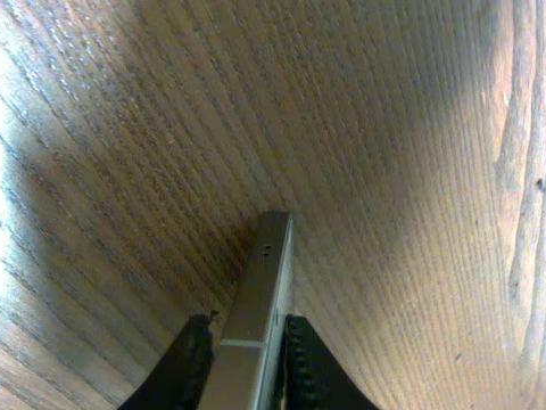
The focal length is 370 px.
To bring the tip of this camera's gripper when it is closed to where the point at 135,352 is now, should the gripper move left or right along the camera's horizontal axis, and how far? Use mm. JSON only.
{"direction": "left", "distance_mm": 35}

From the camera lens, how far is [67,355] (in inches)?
3.72

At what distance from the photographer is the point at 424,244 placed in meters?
0.148

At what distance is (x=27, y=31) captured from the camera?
6.6cm

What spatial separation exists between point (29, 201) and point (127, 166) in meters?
0.022

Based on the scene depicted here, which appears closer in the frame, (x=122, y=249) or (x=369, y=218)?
(x=122, y=249)

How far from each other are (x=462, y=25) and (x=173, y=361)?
0.123 metres

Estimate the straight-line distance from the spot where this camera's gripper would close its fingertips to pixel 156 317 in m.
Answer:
0.030

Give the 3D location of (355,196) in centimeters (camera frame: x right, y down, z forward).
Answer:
(2.6, -0.3, 12.1)

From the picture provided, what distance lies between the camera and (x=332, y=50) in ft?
0.319

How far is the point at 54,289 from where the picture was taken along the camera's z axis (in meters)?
0.086

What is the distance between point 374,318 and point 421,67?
0.096m

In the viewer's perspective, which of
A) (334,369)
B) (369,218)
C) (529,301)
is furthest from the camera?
(529,301)

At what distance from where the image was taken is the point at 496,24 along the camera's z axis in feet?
0.397

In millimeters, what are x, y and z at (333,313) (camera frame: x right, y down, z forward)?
(23, 40, 138)

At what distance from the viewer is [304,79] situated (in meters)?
0.096

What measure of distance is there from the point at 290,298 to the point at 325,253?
0.82 inches

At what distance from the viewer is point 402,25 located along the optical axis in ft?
0.341

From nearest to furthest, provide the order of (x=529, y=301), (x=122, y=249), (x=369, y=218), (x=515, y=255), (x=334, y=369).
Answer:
(x=334, y=369) → (x=122, y=249) → (x=369, y=218) → (x=515, y=255) → (x=529, y=301)

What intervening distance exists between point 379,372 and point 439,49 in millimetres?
136

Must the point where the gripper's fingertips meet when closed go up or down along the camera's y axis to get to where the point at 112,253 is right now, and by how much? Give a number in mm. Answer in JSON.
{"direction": "up", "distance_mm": 22}

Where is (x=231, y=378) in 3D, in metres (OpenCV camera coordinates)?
(-0.007, 0.029, 0.061)

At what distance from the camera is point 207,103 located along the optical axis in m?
0.087

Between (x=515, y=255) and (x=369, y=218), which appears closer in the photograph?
(x=369, y=218)

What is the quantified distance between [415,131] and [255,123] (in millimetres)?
58

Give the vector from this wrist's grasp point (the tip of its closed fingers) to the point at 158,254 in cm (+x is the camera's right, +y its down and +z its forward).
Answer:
(-2.6, -2.1, 0.1)

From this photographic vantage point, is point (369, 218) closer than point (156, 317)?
No
